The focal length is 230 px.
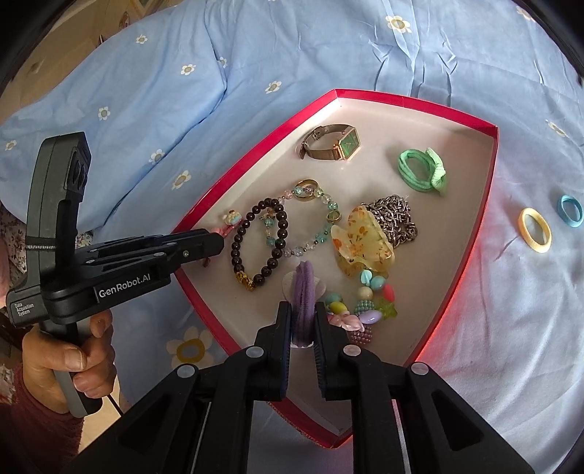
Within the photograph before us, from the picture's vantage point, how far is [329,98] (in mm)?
241

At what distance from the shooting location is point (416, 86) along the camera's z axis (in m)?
0.257

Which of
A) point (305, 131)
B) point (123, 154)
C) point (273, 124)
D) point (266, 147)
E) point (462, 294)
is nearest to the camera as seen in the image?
point (462, 294)

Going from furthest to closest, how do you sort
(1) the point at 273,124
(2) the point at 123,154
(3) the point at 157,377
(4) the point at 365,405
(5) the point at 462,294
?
(2) the point at 123,154
(1) the point at 273,124
(3) the point at 157,377
(5) the point at 462,294
(4) the point at 365,405

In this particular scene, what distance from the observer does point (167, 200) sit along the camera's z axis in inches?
13.14

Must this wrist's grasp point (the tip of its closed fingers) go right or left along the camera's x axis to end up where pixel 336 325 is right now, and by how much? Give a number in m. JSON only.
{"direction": "right", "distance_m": 0.019}

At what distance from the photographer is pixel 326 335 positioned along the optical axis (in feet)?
0.295

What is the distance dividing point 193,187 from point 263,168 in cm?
15.5

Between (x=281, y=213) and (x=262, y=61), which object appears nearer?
(x=281, y=213)

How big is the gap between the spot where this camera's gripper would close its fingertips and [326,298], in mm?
18

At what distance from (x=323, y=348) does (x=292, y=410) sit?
42mm

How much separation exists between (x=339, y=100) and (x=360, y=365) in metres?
0.301

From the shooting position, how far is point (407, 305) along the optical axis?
117 millimetres

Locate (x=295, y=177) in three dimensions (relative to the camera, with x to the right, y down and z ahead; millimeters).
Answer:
(-1, -69, 207)

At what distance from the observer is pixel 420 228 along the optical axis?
140mm

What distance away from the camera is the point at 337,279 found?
141 mm

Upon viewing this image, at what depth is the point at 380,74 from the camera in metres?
0.289

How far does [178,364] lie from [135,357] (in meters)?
0.097

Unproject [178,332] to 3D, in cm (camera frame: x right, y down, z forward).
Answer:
(-10.3, 7.2, 16.6)

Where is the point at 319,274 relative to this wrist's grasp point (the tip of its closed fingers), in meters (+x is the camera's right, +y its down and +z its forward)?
(0.014, -0.020, 0.018)

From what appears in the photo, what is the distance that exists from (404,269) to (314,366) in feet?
0.263

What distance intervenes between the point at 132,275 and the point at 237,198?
0.471ft

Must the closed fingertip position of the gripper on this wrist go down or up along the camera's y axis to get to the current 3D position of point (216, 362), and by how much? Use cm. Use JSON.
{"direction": "down", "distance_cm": 4.4}

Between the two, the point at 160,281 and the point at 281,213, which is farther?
the point at 281,213

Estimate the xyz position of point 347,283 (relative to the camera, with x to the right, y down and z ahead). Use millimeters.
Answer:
(32, 21, 137)

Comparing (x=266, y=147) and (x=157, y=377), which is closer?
(x=157, y=377)

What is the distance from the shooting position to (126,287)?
0.090m
